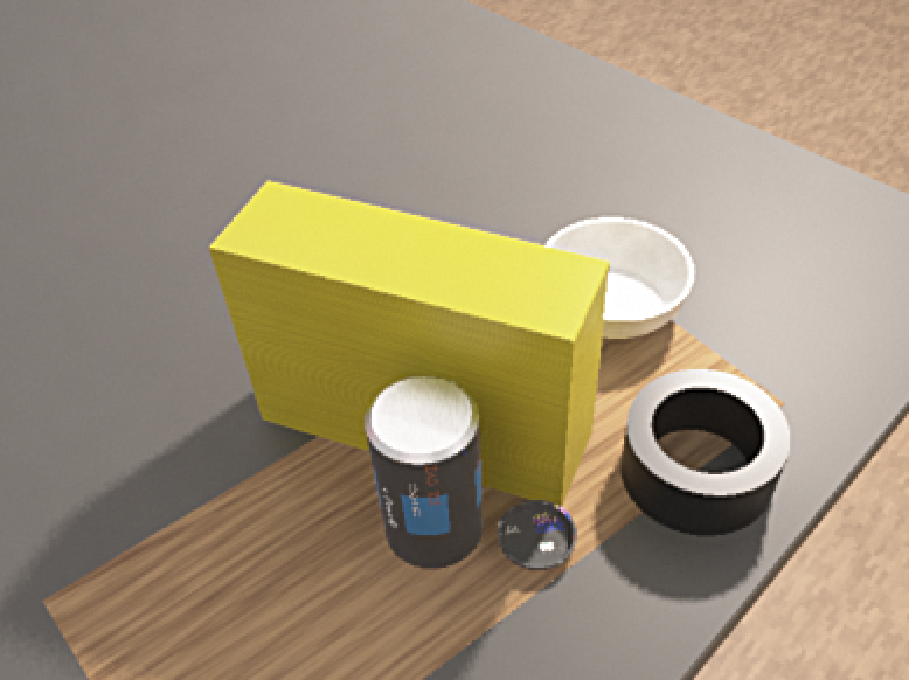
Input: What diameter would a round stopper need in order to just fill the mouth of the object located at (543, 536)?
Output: 1.9 inches.
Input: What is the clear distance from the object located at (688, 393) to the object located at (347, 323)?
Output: 1.0 inches.
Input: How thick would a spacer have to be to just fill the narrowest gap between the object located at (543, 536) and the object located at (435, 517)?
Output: 0.4 inches.
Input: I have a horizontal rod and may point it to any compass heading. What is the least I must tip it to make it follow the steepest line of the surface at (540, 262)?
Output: 0°.
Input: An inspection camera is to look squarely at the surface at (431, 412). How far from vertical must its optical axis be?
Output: 0°.
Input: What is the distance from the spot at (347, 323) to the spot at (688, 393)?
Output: 9.6 inches.
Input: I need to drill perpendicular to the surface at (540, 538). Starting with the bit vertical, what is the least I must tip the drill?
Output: 0°.
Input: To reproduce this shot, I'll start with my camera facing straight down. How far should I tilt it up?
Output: 45°.
